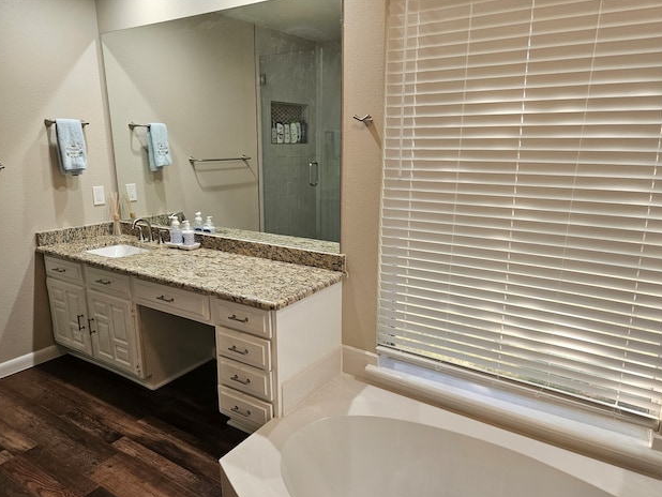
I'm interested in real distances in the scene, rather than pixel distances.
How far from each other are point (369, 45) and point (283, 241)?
3.57 ft

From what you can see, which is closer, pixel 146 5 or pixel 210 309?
pixel 210 309

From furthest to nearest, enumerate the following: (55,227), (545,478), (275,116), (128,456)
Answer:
(55,227) → (275,116) → (128,456) → (545,478)

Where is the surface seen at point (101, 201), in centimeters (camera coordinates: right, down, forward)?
(-159, -32, 315)

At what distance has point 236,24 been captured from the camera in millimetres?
2511

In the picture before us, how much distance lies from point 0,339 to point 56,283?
0.45 meters

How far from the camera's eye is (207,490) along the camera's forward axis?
1.88 meters

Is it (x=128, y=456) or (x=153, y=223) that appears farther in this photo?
(x=153, y=223)

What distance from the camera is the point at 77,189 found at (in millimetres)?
3003

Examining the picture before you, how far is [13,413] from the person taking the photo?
2.41m

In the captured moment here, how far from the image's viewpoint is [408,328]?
86.2 inches

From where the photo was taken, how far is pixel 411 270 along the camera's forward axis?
212 cm

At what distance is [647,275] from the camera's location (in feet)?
5.28

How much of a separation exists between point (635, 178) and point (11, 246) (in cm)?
319

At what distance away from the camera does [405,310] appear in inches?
85.9

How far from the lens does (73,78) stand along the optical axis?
9.51 feet

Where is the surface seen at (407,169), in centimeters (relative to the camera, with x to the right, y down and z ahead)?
(34, -35, 205)

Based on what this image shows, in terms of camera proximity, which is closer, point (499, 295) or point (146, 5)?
point (499, 295)

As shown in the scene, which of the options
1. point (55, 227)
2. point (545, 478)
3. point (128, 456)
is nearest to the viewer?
point (545, 478)

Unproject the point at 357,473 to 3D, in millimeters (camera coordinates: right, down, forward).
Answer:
(116, 993, 1995)

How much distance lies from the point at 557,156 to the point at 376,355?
1.23 metres

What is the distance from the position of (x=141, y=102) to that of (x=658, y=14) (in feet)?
9.11

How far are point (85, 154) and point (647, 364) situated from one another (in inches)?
125
